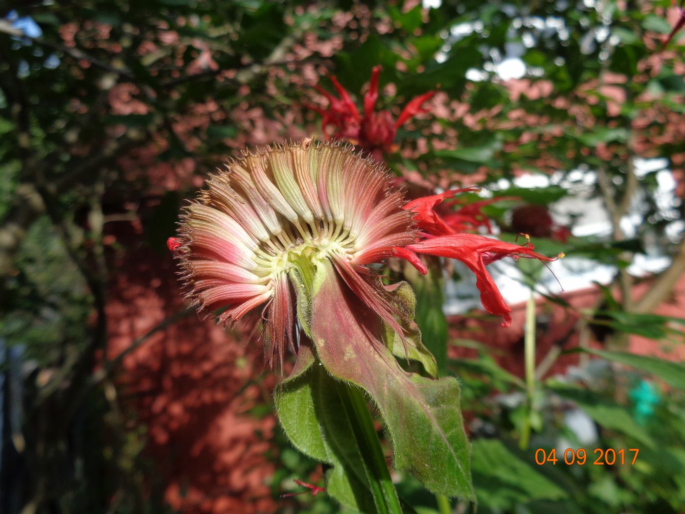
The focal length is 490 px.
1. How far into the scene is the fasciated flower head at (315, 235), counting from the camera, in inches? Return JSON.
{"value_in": 2.6}
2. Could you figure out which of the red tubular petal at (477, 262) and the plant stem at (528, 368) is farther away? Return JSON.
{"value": "plant stem"}
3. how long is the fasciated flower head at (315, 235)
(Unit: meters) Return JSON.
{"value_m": 0.050}
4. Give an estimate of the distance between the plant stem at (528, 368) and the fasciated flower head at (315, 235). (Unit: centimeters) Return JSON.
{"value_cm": 13.3}
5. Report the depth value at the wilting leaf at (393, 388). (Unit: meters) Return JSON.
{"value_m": 0.059}
